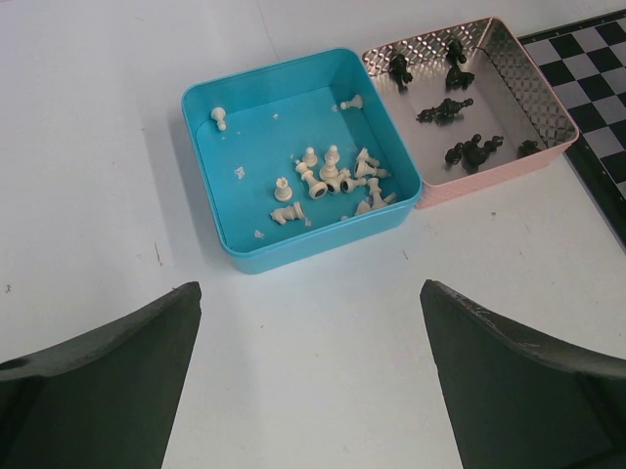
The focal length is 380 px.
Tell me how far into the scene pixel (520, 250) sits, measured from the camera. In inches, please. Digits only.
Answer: 14.8
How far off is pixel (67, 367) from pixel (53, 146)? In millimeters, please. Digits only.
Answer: 430
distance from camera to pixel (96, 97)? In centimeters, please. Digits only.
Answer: 42.9
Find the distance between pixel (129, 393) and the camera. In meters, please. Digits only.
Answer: 0.091
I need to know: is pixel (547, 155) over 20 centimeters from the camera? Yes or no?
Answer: yes
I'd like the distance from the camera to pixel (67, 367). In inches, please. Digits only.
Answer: 2.7
